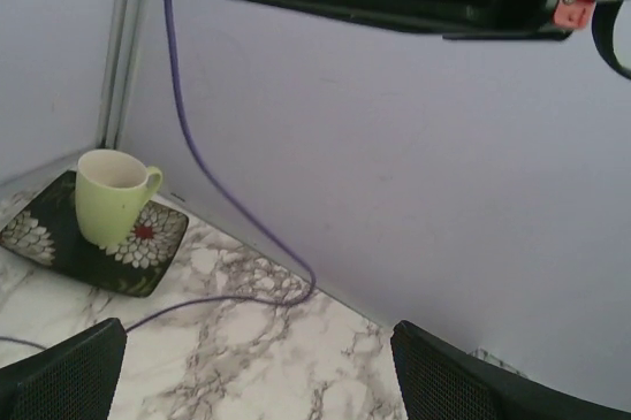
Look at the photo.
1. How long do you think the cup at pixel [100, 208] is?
Roughly 124 millimeters
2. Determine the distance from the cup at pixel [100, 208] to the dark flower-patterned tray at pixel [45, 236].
Roughly 92 millimeters
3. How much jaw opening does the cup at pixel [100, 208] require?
Roughly 82 millimeters
